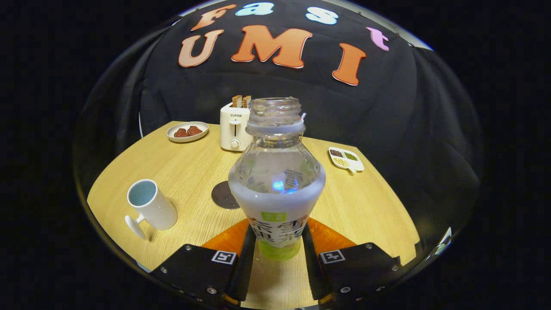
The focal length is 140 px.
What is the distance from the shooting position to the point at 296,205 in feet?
0.23

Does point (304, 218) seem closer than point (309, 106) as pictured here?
Yes

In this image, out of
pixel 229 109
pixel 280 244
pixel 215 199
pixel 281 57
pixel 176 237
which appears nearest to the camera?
pixel 280 244

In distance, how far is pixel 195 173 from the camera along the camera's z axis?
0.996 feet

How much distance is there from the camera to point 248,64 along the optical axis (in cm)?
48.4

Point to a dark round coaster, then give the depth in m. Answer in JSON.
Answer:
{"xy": [223, 196], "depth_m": 0.262}

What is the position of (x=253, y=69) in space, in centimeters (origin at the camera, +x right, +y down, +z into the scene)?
(-11.7, -46.8, 49.9)

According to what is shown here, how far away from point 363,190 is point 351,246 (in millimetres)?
356

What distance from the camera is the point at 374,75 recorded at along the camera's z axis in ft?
1.51

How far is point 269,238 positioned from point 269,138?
90 mm

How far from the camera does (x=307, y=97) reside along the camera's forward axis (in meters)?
0.57

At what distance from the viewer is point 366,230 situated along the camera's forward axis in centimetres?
22.6

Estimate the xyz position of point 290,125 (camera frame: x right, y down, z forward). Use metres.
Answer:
(0.006, -0.020, 0.068)

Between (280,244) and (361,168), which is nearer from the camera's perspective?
(280,244)

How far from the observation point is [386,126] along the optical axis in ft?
2.02

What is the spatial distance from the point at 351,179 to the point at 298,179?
41.4 cm

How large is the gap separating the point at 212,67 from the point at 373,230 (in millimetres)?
924

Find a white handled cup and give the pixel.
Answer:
(152, 209)

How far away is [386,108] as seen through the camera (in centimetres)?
55.6
